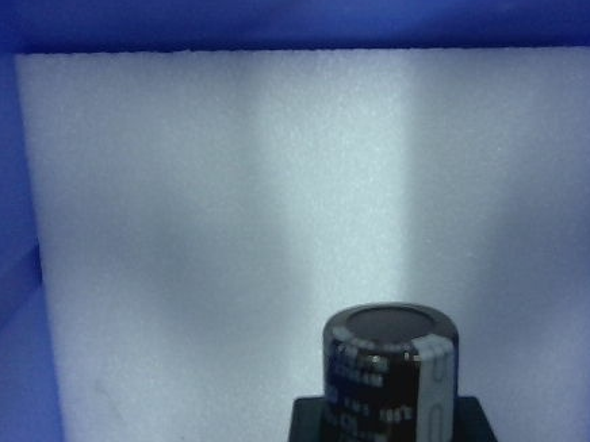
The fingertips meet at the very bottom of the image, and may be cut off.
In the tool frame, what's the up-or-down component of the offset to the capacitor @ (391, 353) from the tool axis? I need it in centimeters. up by 2.9 cm
